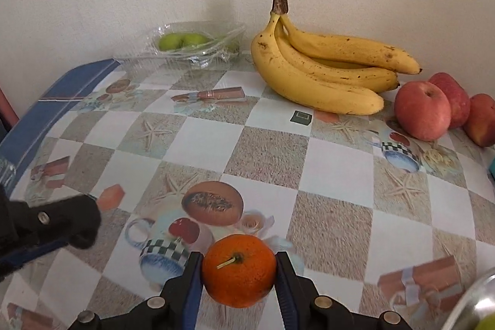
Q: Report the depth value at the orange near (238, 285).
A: approx. 10.0 centimetres
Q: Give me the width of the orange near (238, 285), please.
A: approx. 3.5 centimetres
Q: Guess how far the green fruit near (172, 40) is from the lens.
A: approx. 32.2 centimetres
